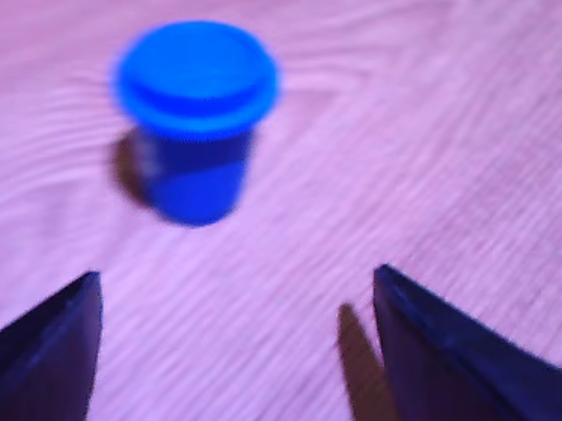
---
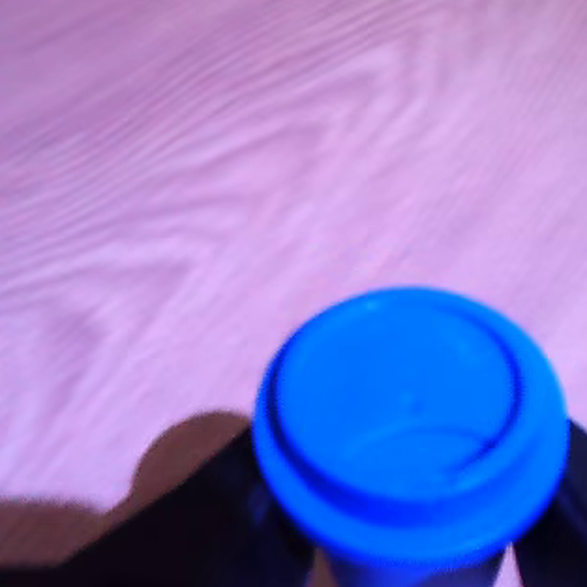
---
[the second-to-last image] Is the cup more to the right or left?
Left.
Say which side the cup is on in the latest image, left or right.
Right.
